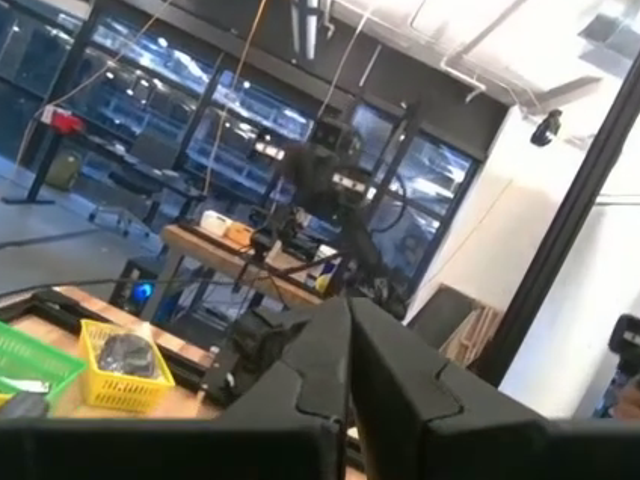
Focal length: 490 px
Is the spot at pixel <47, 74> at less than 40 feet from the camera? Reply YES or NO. YES
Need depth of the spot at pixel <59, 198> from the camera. It's about 14.5 feet away.
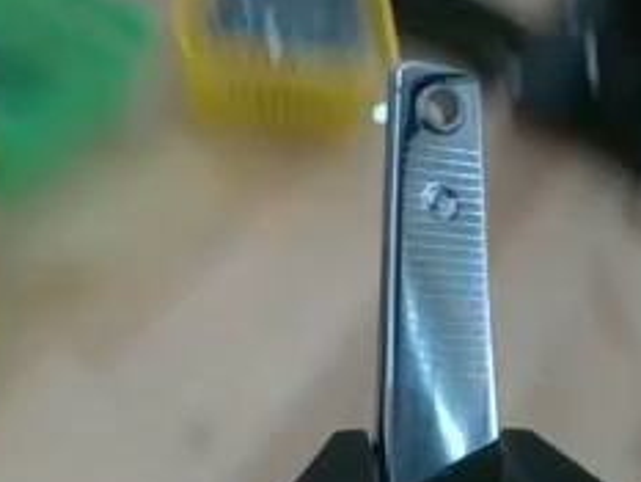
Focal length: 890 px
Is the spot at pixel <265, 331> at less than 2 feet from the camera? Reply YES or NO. YES
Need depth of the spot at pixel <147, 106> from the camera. It's about 1.6 feet away.
